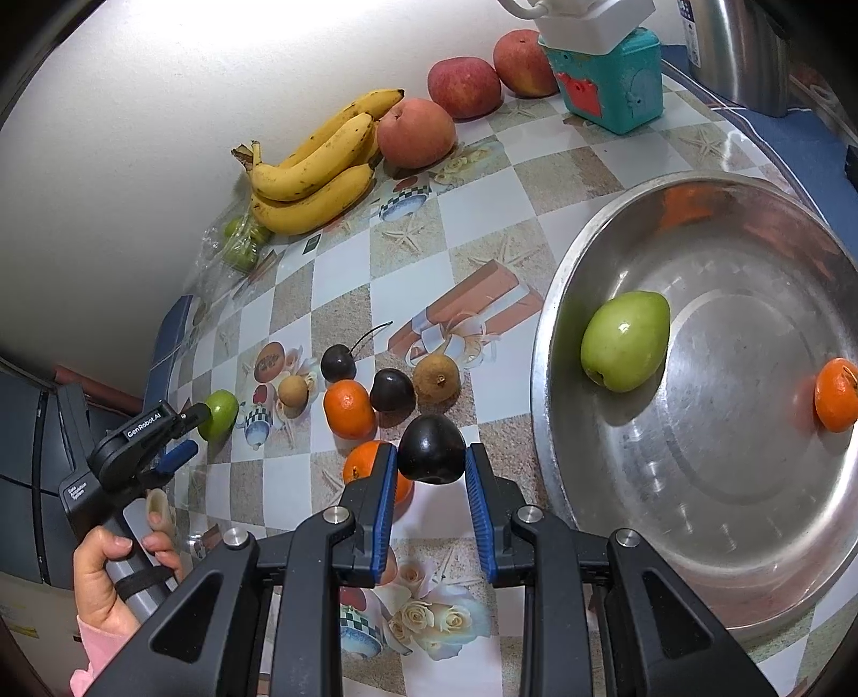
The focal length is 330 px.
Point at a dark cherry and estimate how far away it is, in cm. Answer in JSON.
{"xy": [391, 393], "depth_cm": 19.1}
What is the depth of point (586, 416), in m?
0.141
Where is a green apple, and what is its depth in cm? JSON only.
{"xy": [623, 345], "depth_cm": 12.0}
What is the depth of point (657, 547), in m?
0.109
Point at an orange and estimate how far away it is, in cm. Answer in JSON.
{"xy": [359, 463], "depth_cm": 17.0}
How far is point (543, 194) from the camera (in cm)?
19.6
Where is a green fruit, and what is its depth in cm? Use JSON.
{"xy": [221, 402], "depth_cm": 28.7}
